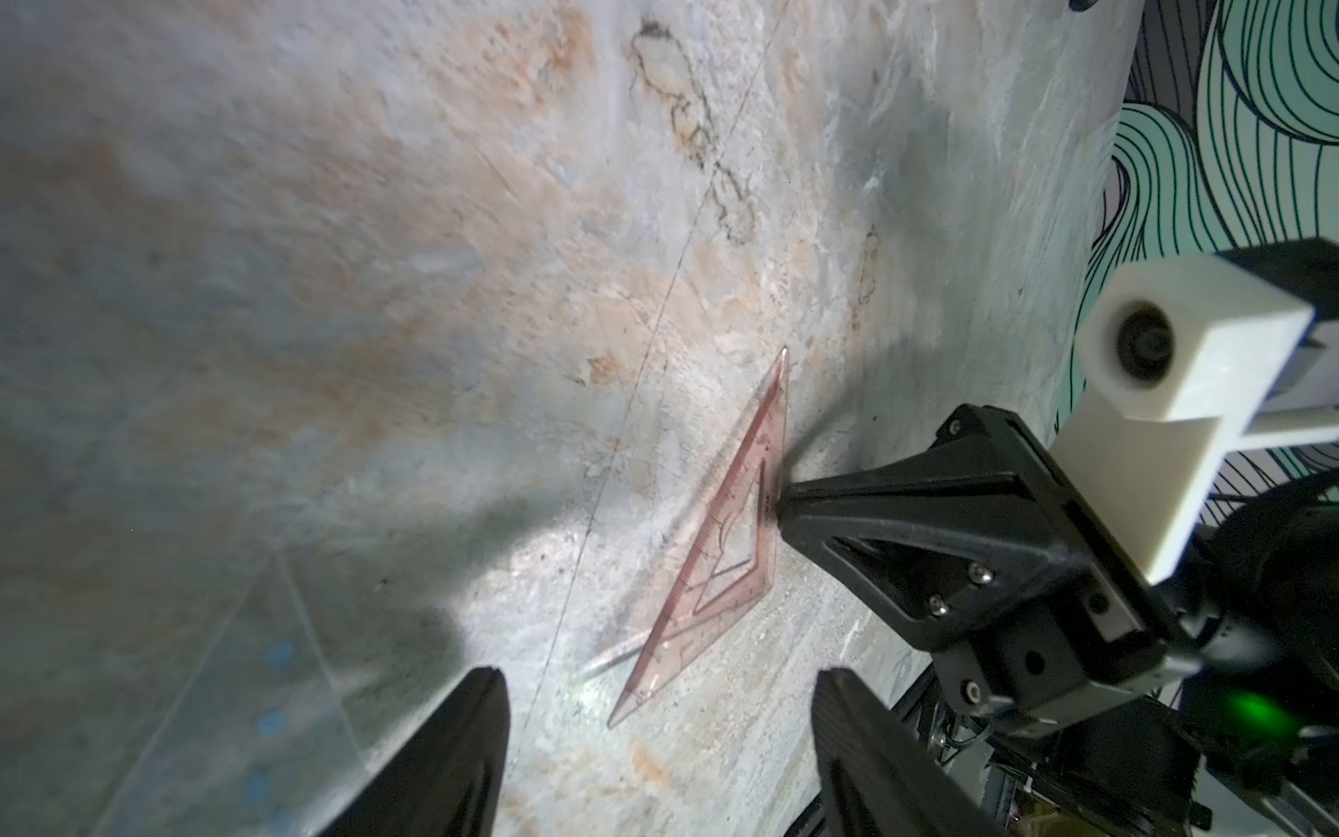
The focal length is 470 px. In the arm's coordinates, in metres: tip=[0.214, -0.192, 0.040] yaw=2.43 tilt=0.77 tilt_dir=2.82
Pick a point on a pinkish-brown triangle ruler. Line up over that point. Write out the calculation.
Pinkish-brown triangle ruler: pixel (694, 617)
Going straight down, the gripper lands at: (571, 616)
Gap right in the image ~ 0.047 m
Gap up in the image ~ -0.020 m
Image right, in the arm's axes = (cos(yaw), sin(yaw)) = (cos(2.43), sin(2.43)) = (-0.757, 0.653)
Image up, in the arm's axes = (-sin(yaw), cos(yaw)) = (-0.653, -0.757)
Move = gap right * image right + gap up * image up = 0.047 * (-0.757, 0.653) + (-0.020) * (-0.653, -0.757) = (-0.023, 0.046) m
Target = tip + move = (0.214, -0.192) + (-0.023, 0.046) = (0.191, -0.146) m
Distance to move = sqrt((-0.023)**2 + 0.046**2) = 0.051 m
Already lined up (within 0.02 m)? 0.051 >= 0.02, so no
